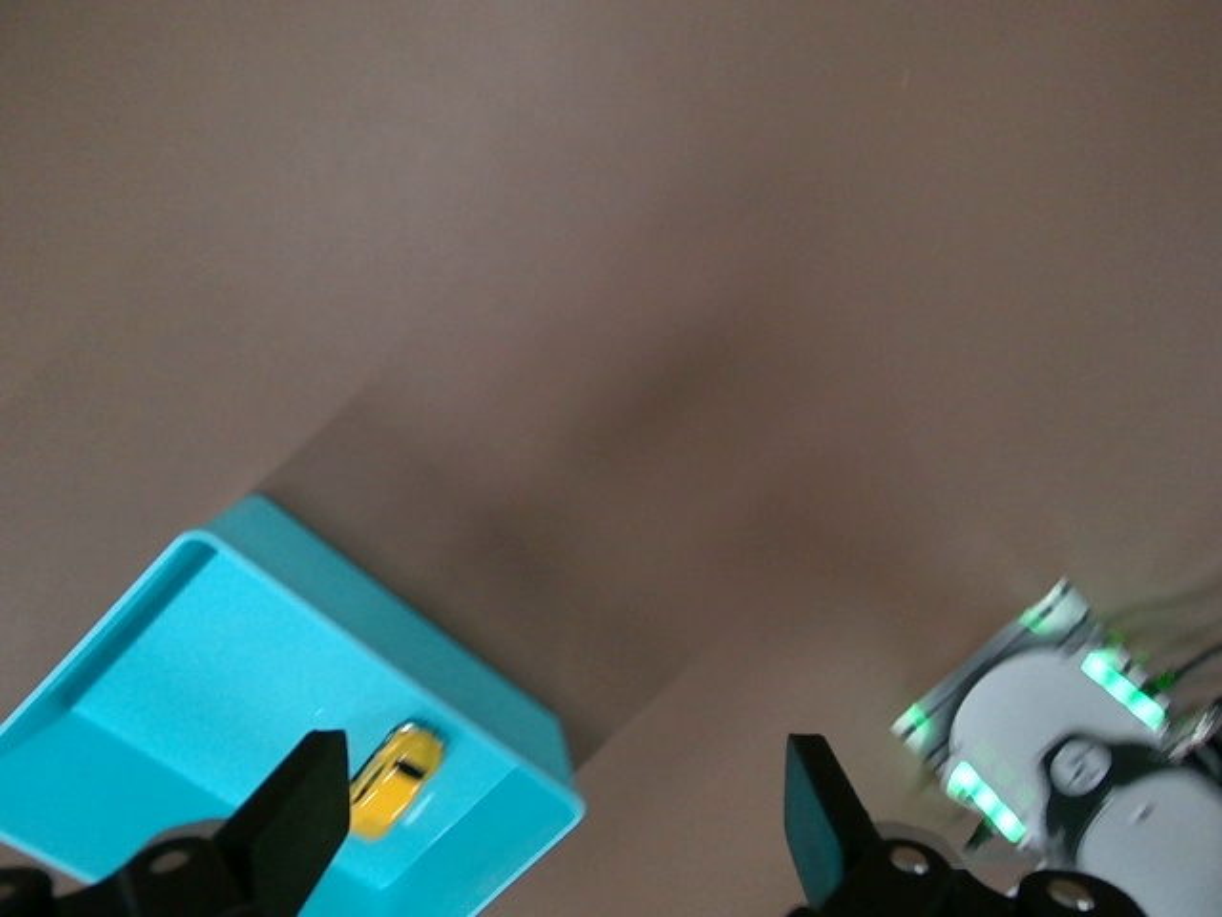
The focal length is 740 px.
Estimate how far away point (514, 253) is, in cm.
49.3
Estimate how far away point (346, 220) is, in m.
0.473
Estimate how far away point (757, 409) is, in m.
0.551
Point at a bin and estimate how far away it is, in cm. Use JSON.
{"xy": [468, 684], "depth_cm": 52.6}
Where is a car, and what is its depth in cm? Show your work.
Location: (396, 778)
Opposite edges: (352, 834), (429, 730)
Apparent span = √((429 − 352)² + (834 − 730)²) = 129 px
Physical span ≈ 9.9 cm
Depth = focal length × physical span ÷ apparent span = 740 × 9.9 ÷ 129 = 56.8 cm
